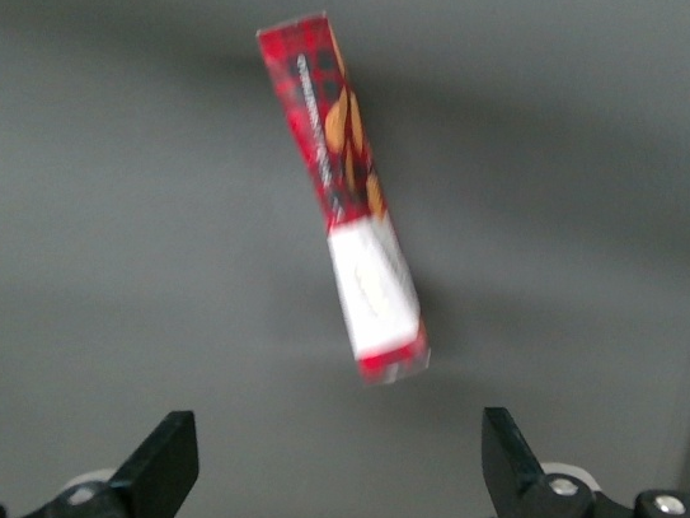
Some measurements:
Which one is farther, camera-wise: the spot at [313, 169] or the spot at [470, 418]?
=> The spot at [470, 418].
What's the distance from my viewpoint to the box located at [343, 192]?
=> Roughly 28 cm.
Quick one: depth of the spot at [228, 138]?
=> Roughly 38 cm.
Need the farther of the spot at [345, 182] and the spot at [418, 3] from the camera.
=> The spot at [418, 3].
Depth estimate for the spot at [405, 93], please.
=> Roughly 37 cm.
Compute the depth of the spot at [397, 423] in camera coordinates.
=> Roughly 39 cm.
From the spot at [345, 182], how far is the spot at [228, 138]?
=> Roughly 14 cm.
